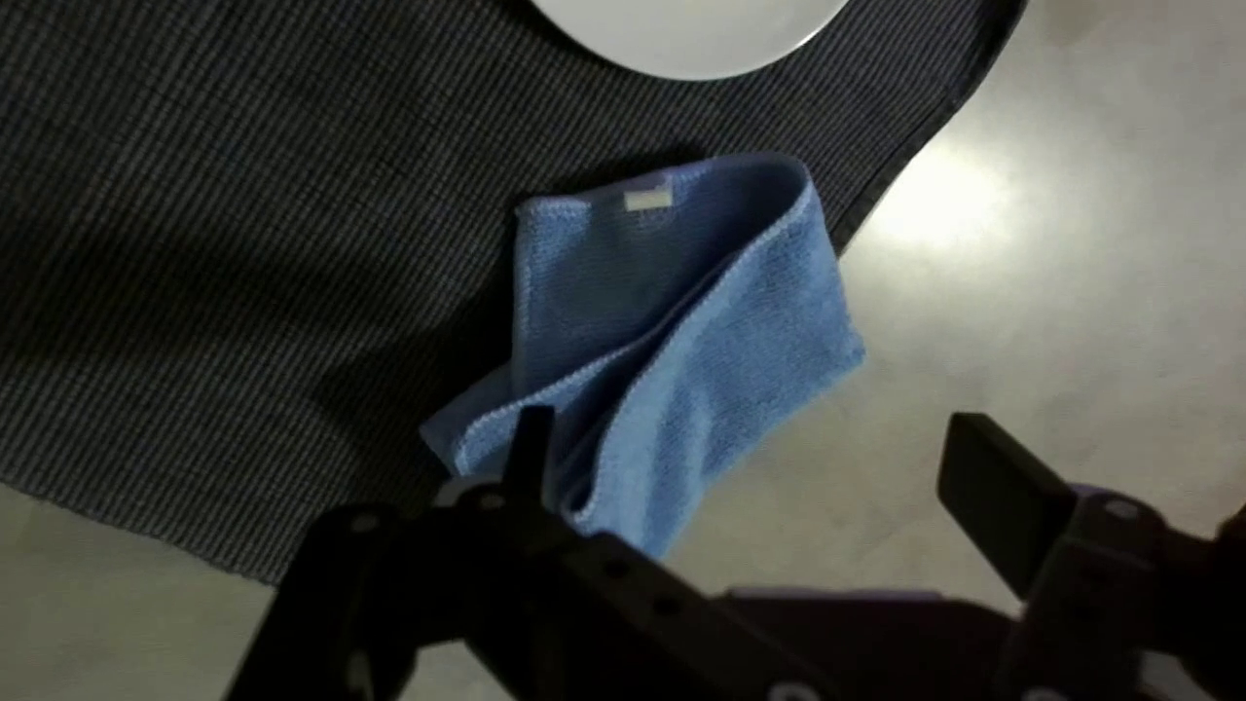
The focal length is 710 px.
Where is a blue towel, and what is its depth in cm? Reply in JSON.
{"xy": [685, 334], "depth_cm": 21.9}
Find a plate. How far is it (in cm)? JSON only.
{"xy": [685, 40], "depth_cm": 22.1}
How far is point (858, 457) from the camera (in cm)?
31.0
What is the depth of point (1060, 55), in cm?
27.7
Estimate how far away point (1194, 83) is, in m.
0.301
